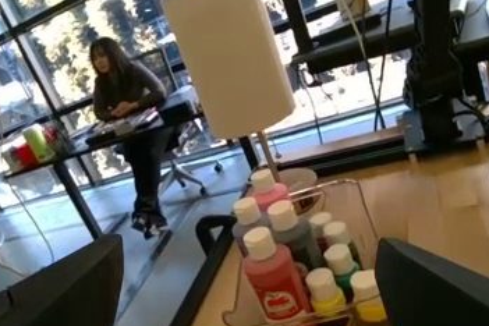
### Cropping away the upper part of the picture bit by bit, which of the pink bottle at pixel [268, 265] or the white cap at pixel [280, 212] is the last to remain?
the pink bottle

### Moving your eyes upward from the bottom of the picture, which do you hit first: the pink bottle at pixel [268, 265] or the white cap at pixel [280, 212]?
the pink bottle

